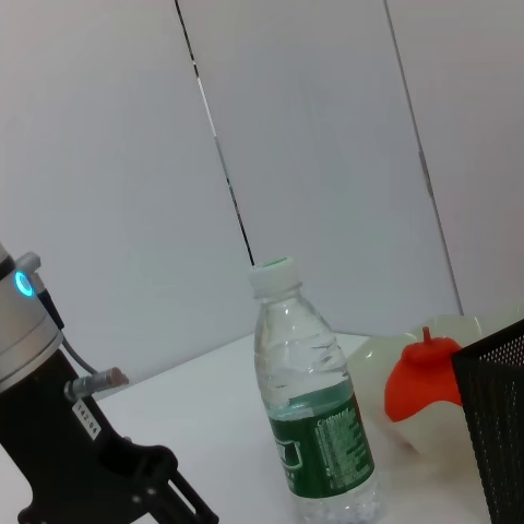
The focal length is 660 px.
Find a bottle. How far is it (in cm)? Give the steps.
Location: (316, 419)
Opposite edges: (265, 407), (352, 383)
Span in the image = sqrt((352 - 265)**2 + (407 - 383)**2) = 90 px
Real span ~ 5.8 cm
Distance = focal length * real span / span in the image = 660 * 5.8 / 90 = 42.5 cm
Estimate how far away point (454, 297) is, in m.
0.683
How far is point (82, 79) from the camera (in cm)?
90.1
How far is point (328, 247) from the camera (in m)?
0.844
